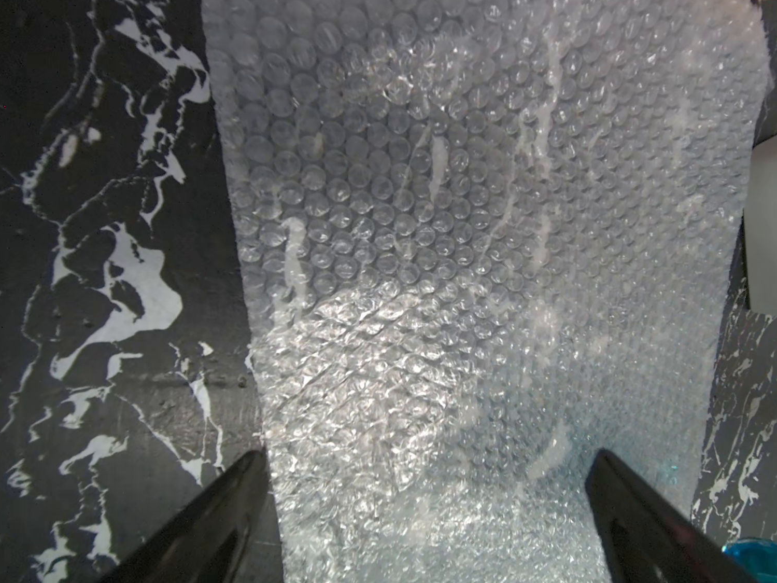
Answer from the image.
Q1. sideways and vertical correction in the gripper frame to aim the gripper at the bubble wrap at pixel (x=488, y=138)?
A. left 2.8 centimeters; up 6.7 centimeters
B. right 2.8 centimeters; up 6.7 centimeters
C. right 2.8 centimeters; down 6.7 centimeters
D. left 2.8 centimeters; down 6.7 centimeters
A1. B. right 2.8 centimeters; up 6.7 centimeters

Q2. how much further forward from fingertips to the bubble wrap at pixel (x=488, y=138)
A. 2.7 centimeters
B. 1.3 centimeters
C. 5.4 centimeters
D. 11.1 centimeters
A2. D. 11.1 centimeters

